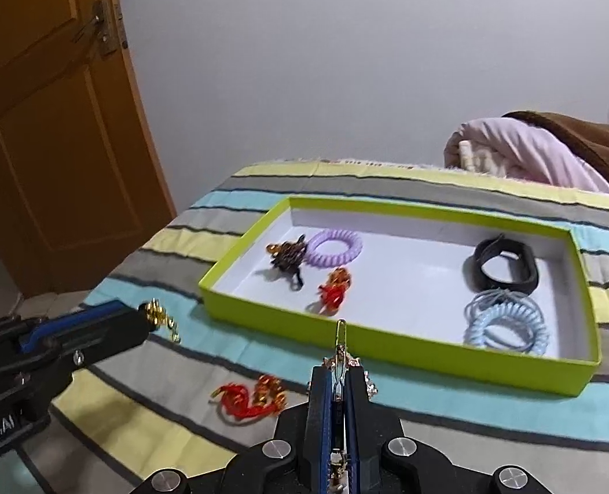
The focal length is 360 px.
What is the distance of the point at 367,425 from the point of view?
0.077m

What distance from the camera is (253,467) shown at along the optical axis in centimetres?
6.3

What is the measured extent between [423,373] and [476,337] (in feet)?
0.142

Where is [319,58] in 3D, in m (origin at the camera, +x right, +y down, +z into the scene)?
(0.041, -0.688, 1.167)

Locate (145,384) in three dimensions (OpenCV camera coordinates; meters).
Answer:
(-0.119, 0.097, 0.229)

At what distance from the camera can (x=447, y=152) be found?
2.551 feet

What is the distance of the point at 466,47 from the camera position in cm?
112.1

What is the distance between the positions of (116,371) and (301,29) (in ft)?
4.051

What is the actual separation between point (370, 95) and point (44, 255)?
1.475 meters

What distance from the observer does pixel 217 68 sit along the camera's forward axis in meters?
1.173

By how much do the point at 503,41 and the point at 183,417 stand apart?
155.9cm

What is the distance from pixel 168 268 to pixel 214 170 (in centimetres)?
112.5

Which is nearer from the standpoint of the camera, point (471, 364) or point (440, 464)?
point (440, 464)

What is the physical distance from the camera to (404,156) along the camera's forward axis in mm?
1382

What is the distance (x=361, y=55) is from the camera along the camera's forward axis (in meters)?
1.159

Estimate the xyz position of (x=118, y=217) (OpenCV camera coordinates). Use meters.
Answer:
(-0.642, -0.117, 1.115)

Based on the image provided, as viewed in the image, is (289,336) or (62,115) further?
(62,115)

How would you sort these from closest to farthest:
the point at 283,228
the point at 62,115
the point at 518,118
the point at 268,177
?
the point at 283,228 → the point at 268,177 → the point at 518,118 → the point at 62,115

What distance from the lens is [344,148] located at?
4.478ft

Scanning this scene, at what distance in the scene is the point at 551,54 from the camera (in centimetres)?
109.2

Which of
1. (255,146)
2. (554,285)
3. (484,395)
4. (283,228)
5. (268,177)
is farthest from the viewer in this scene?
(255,146)

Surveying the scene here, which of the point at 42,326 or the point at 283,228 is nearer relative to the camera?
the point at 42,326

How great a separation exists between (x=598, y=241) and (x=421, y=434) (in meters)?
0.280
